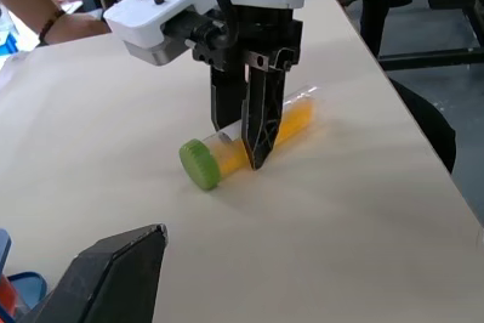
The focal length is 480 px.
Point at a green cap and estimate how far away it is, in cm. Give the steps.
Position in the image: (197, 158)
Edges: (186, 144), (214, 186)
Apparent span = sqrt((214 - 186)^2 + (186 - 144)^2) = 50 px
True span: about 3.6 cm
Distance = focal length * true span / apparent span = 480 * 3.6 / 50 = 34.6 cm
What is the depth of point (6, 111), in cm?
54.4
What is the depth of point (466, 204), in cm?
29.5
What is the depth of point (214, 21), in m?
0.274
